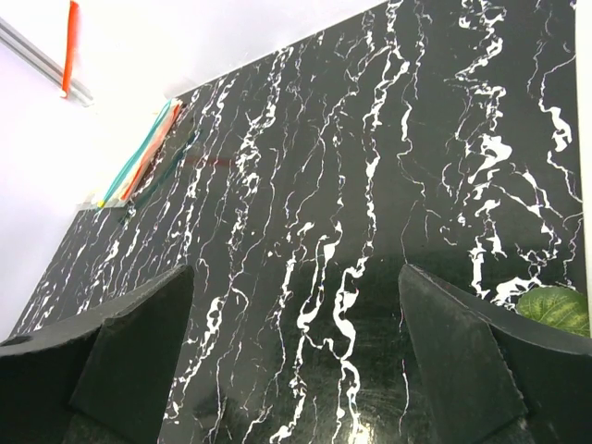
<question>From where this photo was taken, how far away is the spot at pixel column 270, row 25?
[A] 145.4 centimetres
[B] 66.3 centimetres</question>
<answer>B</answer>
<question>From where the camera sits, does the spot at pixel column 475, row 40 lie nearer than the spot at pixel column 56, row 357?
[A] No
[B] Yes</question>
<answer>A</answer>
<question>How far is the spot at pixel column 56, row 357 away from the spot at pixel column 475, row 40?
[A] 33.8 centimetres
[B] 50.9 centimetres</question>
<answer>B</answer>
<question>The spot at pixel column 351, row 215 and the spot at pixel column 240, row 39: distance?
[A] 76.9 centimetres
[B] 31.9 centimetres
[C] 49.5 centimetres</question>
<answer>C</answer>
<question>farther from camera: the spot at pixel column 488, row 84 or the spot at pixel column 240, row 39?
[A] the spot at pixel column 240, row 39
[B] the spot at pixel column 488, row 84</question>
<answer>A</answer>
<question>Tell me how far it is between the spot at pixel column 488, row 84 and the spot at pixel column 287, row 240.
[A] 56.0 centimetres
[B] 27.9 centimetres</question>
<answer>B</answer>
